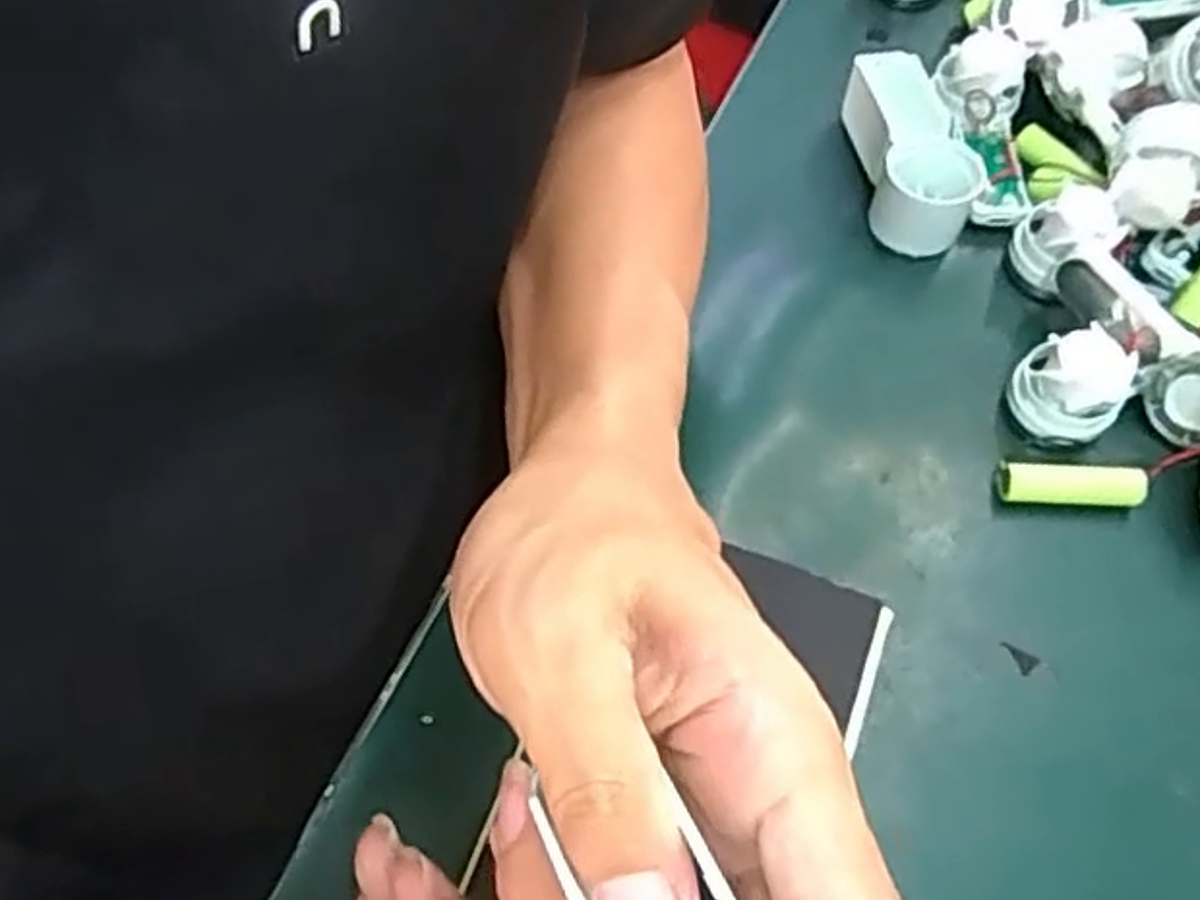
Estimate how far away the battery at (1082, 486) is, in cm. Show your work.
Edges: (995, 483), (1149, 489)
Real size ~ 5.8 cm
Size in pixels = sqrt((1149 - 995)**2 + (489 - 483)**2) = 154 px
Focal length ~ 1110 px
Distance from the camera = focal length * real size / size in pixels = 1110 * 5.8 / 154 = 41.8 cm
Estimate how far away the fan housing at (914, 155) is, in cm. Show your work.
Edges: (887, 51), (940, 256)
Real size ~ 9.4 cm
Size in pixels = sqrt((940 - 887)**2 + (256 - 51)**2) = 212 px
Distance from the camera = focal length * real size / size in pixels = 1110 * 9.4 / 212 = 49.2 cm
